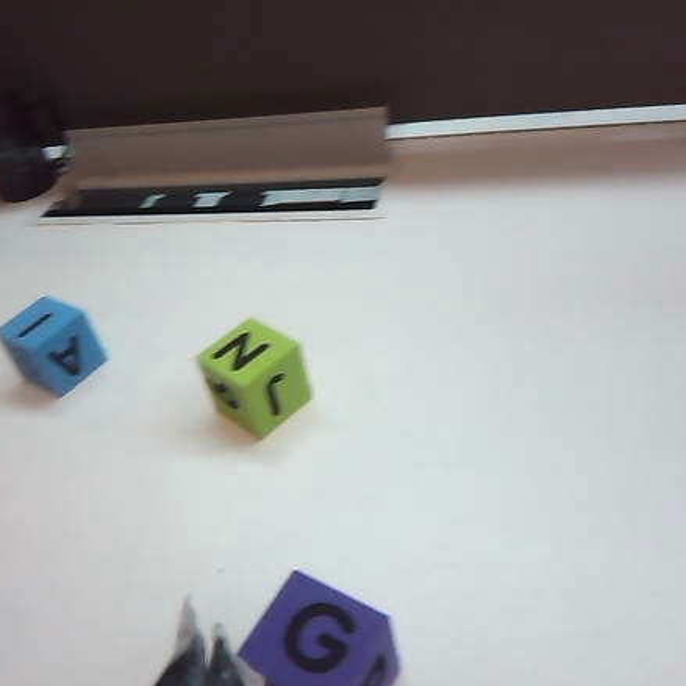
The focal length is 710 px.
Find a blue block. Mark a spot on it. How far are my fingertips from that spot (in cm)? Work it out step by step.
Where the fingertips would meet: pixel (205, 649), depth ≈ 9.6 cm
Blue block: pixel (49, 339), depth ≈ 52.1 cm
Forward = object depth - fingertip depth = 52.1 - 9.6 = 42.5 cm
Right of the fingertips ≈ -15.4 cm
Down from the fingertips ≈ -6.1 cm
Total distance = sqrt(forward^2 + right^2 + down^2) = sqrt(42.5^2 + (-15.4)^2 + (-6.1)^2) = 45.6 cm
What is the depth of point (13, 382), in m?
0.575
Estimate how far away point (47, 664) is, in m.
0.383
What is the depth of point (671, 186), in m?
0.591
